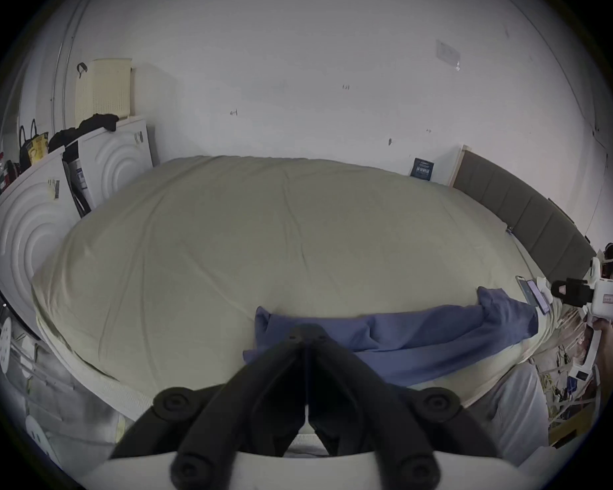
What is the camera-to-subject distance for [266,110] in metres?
0.912

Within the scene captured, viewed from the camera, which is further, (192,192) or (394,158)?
(394,158)

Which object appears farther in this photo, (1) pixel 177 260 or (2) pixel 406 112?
(2) pixel 406 112

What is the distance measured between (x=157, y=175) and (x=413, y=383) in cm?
115.1

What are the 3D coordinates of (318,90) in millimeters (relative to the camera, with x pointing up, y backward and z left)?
(884, -842, -69)

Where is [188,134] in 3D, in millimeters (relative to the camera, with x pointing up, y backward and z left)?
(739, -955, 783)

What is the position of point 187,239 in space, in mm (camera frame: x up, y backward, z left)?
(13, -389, 280)

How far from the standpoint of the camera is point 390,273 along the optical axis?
1.229ft

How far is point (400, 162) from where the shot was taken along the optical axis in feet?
3.663

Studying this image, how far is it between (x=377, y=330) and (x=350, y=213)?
1.205 feet

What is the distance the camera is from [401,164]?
3.682 ft

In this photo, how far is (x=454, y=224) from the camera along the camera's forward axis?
596mm

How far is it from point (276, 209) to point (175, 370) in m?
0.447

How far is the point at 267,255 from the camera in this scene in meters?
0.382

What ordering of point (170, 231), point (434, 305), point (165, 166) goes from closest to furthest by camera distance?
1. point (434, 305)
2. point (170, 231)
3. point (165, 166)

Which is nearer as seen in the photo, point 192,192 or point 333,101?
point 192,192

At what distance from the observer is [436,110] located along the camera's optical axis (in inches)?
33.21

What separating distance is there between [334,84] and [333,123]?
0.248 metres

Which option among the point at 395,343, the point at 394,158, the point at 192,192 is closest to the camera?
the point at 395,343

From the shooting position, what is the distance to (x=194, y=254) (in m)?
0.359

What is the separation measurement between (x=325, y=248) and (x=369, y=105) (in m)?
1.024

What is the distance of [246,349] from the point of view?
0.231m

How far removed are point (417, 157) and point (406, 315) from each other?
4.060 ft
